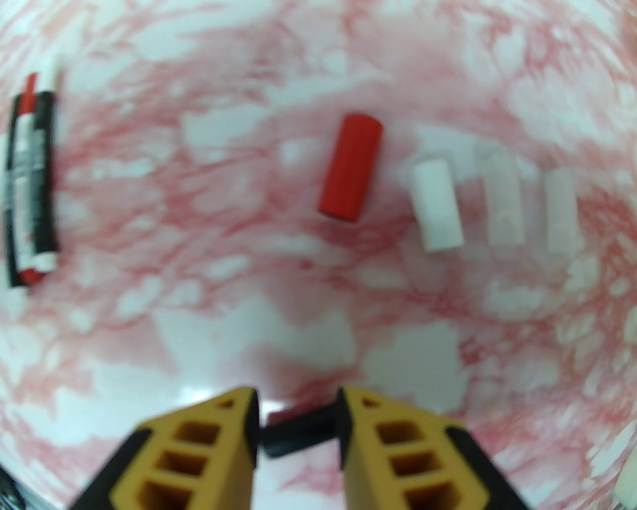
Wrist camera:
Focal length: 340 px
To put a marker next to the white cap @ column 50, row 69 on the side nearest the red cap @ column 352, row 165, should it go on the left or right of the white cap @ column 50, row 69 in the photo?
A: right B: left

A

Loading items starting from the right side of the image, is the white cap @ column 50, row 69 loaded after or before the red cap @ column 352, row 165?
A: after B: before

A

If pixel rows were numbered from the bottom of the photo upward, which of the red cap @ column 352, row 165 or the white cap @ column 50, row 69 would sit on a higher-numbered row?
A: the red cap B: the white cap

B

